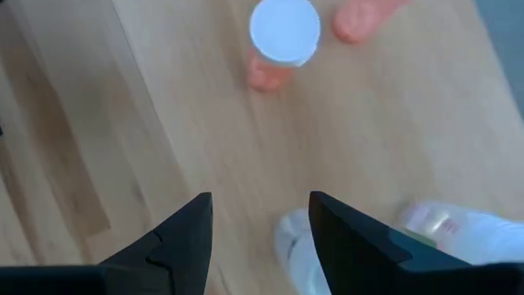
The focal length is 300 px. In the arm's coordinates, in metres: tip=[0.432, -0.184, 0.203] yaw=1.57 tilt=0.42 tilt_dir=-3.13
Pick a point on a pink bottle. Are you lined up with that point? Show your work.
Pink bottle: pixel (372, 3)
Going straight down, the gripper lands at: (257, 191)
Offset right in the image ≈ 0.049 m
Offset up in the image ≈ 0.086 m
Image right, in the arm's axes = (cos(yaw), sin(yaw)) = (cos(1.57), sin(1.57)) = (0.001, 1.000)
Image up, in the arm's axes = (-sin(yaw), cos(yaw)) = (-1.000, 0.001)
Move = offset right × image right + offset up × image up = 0.049 × (0.001, 1.000) + 0.086 × (-1.000, 0.001) = (-0.086, 0.049) m
New position = tip + move = (0.432, -0.184) + (-0.086, 0.049) = (0.346, -0.135) m
Length of the move = √((-0.086)² + 0.049²) = 0.099 m
Lined up (within 0.02 m)? 0.099 ≥ 0.02, so no
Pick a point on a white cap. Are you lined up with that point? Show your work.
White cap: pixel (285, 23)
Going straight down, the gripper lands at: (257, 191)
Offset right in the image ≈ 0.006 m
Offset up in the image ≈ 0.065 m
Image right, in the arm's axes = (cos(yaw), sin(yaw)) = (cos(1.57), sin(1.57)) = (0.001, 1.000)
Image up, in the arm's axes = (-sin(yaw), cos(yaw)) = (-1.000, 0.001)
Move = offset right × image right + offset up × image up = 0.006 × (0.001, 1.000) + 0.065 × (-1.000, 0.001) = (-0.065, 0.006) m
New position = tip + move = (0.432, -0.184) + (-0.065, 0.006) = (0.367, -0.178) m
Length of the move = √((-0.065)² + 0.006²) = 0.065 m
Lined up (within 0.02 m)? 0.065 ≥ 0.02, so no
